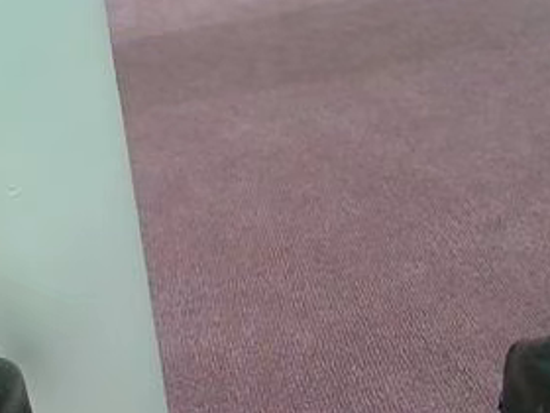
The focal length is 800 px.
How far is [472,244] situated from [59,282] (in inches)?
7.21

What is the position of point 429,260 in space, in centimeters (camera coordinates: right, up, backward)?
(4.9, -1.8, -26.4)

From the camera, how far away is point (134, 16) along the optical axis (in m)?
0.467

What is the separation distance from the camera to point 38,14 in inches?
3.81

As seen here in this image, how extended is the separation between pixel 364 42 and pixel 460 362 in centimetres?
22.0

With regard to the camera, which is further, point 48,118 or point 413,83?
point 413,83

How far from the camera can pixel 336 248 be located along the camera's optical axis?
272 mm

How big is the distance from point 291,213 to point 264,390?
0.086 m

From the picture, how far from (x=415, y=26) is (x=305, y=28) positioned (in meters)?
0.055

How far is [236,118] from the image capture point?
35.5 centimetres

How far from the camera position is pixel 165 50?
424mm

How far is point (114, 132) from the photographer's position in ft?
0.376

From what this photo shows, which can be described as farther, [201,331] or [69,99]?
[201,331]

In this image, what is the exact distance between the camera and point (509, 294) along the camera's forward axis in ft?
0.811

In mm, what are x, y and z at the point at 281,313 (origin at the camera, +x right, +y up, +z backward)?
(2, -33, -247)

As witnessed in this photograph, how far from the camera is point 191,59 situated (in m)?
0.411

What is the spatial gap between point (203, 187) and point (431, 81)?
4.67 inches

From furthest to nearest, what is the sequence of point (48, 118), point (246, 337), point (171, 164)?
point (171, 164)
point (246, 337)
point (48, 118)

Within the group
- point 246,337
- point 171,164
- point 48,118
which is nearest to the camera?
point 48,118

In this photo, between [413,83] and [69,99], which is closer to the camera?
[69,99]

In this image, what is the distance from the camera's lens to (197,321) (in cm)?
24.6

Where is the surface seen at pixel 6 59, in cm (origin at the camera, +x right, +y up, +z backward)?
(-3.2, 1.8, -9.7)

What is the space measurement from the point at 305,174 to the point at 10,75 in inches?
8.66
